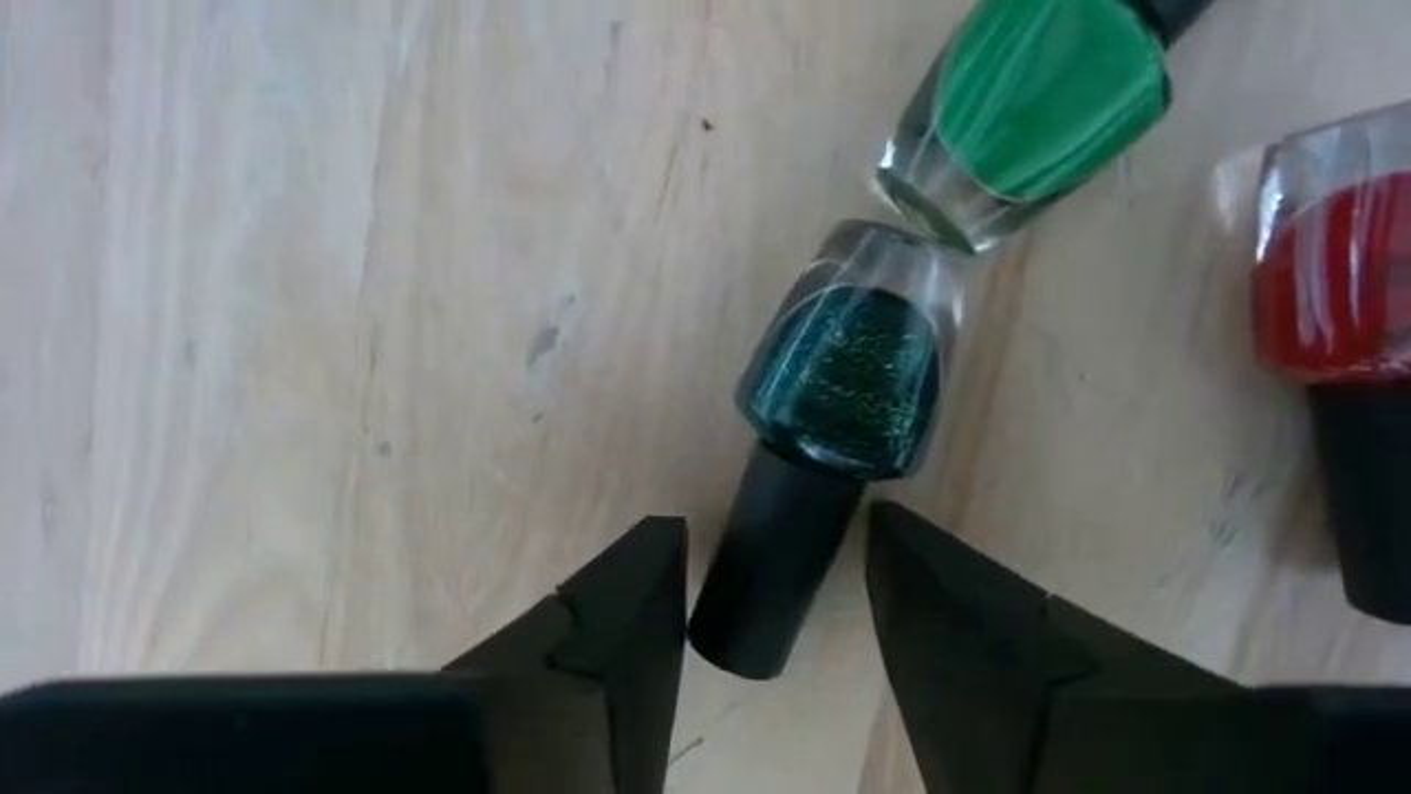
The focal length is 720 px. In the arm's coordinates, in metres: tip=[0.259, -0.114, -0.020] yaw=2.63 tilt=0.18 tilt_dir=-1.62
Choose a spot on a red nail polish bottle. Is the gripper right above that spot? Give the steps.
Red nail polish bottle: at (1334, 190)
Going straight down, the gripper lands at: (777, 528)
Offset right in the image ≈ 0.064 m
Offset up in the image ≈ 0.047 m
Image right, in the arm's axes = (cos(yaw), sin(yaw)) = (cos(2.63), sin(2.63)) = (-0.872, 0.490)
Image up, in the arm's axes = (-sin(yaw), cos(yaw)) = (-0.490, -0.872)
Move = offset right × image right + offset up × image up = 0.064 × (-0.872, 0.490) + 0.047 × (-0.490, -0.872) = (-0.079, -0.010) m
New position = tip + move = (0.259, -0.114) + (-0.079, -0.010) = (0.180, -0.124) m
Length of the move = √((-0.079)² + (-0.010)²) = 0.080 m
Lined up (within 0.02 m)? 0.080 ≥ 0.02, so no
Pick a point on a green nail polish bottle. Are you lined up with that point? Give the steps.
Green nail polish bottle: at (1046, 89)
Going straight down, the gripper lands at: (777, 528)
Offset right in the image ≈ 0.027 m
Offset up in the image ≈ 0.058 m
Image right, in the arm's axes = (cos(yaw), sin(yaw)) = (cos(2.63), sin(2.63)) = (-0.872, 0.490)
Image up, in the arm's axes = (-sin(yaw), cos(yaw)) = (-0.490, -0.872)
Move = offset right × image right + offset up × image up = 0.027 × (-0.872, 0.490) + 0.058 × (-0.490, -0.872) = (-0.052, -0.037) m
New position = tip + move = (0.259, -0.114) + (-0.052, -0.037) = (0.207, -0.151) m
Length of the move = √((-0.052)² + (-0.037)²) = 0.064 m
Lined up (within 0.02 m)? 0.064 ≥ 0.02, so no
